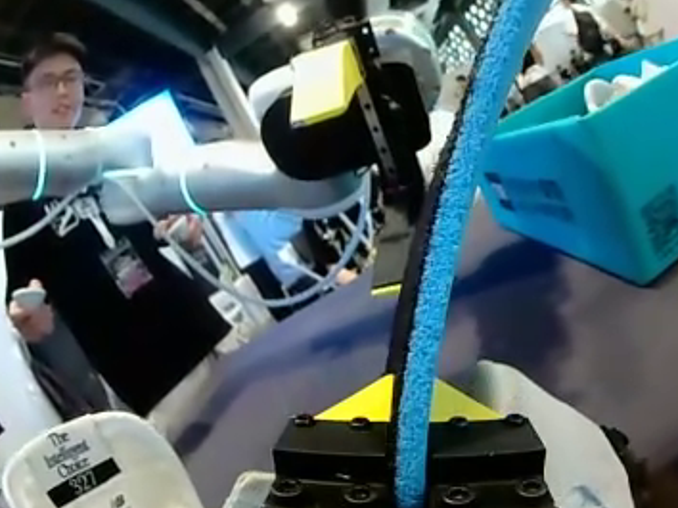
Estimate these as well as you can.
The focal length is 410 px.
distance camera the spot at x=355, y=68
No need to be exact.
16 cm
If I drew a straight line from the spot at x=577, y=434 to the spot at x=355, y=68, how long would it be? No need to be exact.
16 cm
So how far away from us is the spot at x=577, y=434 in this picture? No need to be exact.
9 cm
